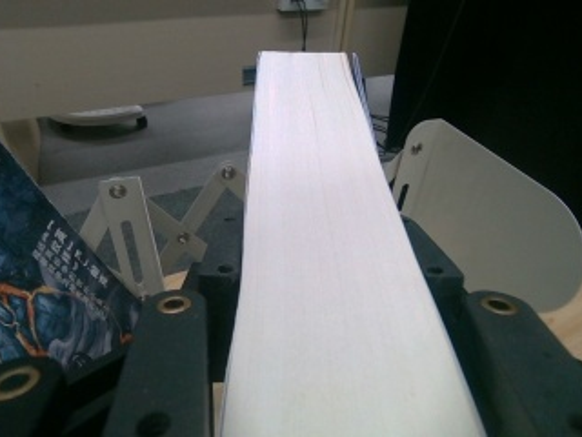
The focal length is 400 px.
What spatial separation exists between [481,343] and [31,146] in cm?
183.0

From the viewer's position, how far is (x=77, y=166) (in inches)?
61.88

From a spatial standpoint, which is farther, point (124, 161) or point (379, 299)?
point (124, 161)

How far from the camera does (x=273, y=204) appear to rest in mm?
95

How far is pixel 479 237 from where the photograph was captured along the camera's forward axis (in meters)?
0.267

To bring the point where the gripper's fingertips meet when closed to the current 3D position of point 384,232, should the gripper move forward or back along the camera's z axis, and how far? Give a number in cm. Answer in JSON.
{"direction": "back", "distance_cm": 2.2}

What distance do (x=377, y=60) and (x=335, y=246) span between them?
5.589ft

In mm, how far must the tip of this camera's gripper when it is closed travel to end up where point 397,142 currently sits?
1515

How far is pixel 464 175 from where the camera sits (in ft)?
0.888

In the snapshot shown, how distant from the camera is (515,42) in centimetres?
130.6

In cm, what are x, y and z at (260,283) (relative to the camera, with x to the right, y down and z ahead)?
(-0.6, 1.3, 7.8)

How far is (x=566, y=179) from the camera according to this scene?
1.238 m

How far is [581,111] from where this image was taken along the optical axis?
116.1cm

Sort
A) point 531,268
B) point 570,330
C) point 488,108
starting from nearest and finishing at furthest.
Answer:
point 531,268, point 570,330, point 488,108

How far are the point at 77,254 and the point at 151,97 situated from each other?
1.218 meters

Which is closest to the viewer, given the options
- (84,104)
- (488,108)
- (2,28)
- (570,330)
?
(570,330)

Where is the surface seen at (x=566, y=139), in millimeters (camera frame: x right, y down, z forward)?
(827, -238, 1217)

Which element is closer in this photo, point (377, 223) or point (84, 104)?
point (377, 223)

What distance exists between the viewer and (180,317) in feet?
0.219

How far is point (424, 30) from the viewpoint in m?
1.270

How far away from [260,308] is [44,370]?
0.118 feet

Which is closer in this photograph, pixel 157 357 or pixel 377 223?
pixel 157 357

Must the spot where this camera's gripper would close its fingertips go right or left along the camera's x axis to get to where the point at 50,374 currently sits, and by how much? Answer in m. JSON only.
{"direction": "left", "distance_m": 0.040}

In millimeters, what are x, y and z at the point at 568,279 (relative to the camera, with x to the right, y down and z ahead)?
(145, 32, 213)

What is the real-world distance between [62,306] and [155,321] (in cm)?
17.4

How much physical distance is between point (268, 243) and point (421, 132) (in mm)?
231

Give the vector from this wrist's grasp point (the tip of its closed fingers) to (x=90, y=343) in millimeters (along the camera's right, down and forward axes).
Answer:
(-119, 64, 104)
